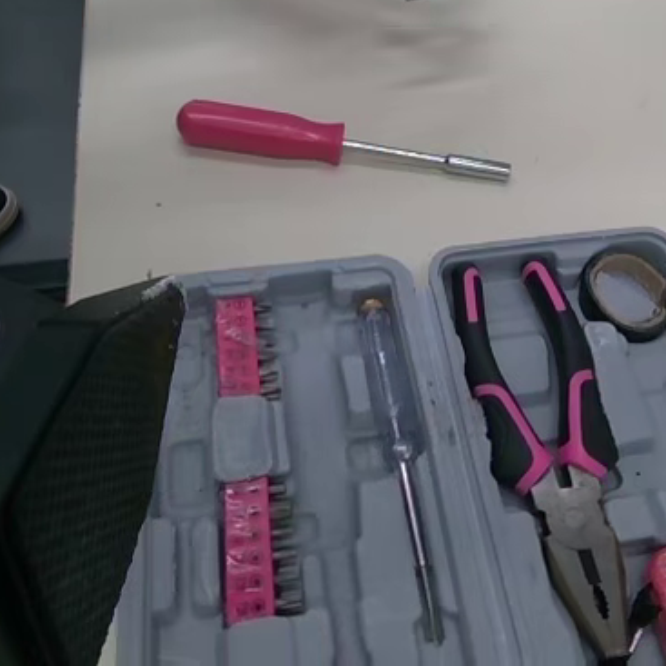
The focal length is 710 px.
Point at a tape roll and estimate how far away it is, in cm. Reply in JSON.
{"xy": [623, 285], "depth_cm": 31.9}
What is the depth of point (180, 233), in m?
0.342
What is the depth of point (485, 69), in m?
0.410
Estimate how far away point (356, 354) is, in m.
0.296
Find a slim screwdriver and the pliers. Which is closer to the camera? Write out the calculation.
Slim screwdriver: pixel (209, 122), depth: about 35.8 cm
Pliers: pixel (559, 476), depth: about 26.8 cm
Compare the depths: 26.8 < 35.8
Answer: pliers
